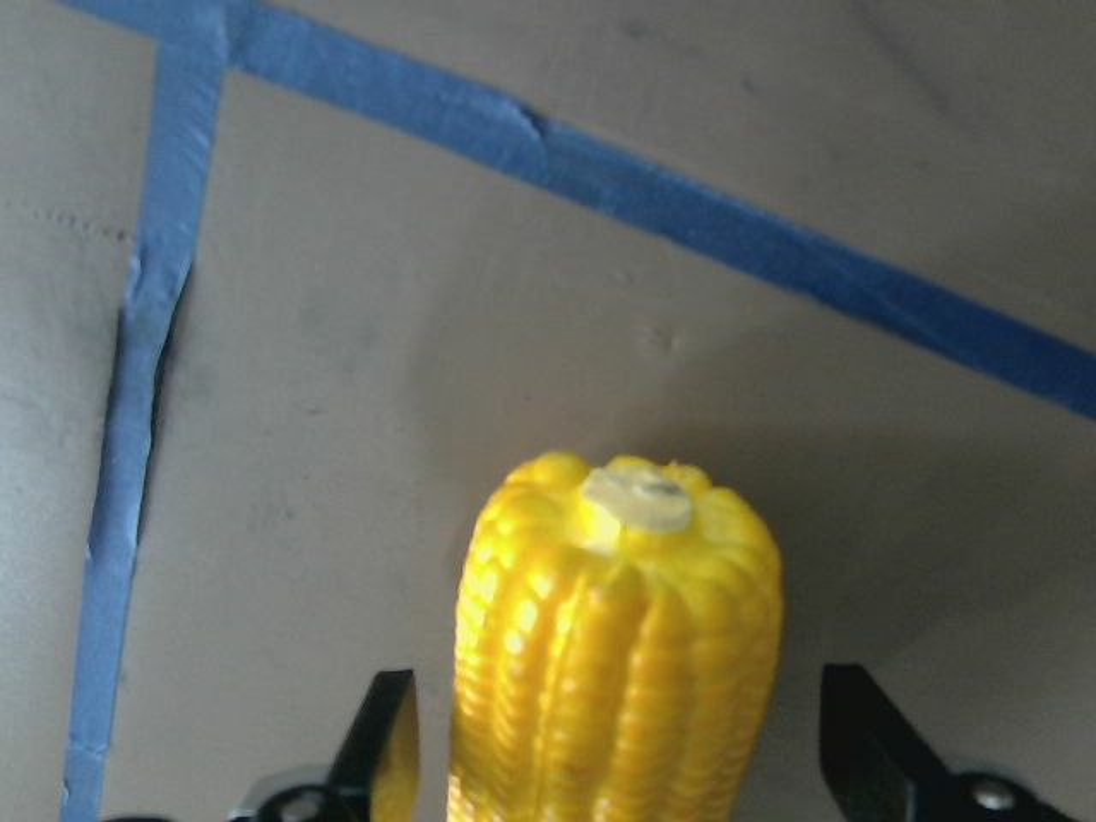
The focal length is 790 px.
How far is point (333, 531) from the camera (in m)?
0.16
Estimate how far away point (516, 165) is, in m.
0.12
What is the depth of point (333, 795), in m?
0.11
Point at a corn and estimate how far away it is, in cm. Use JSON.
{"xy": [622, 607], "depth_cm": 10.4}
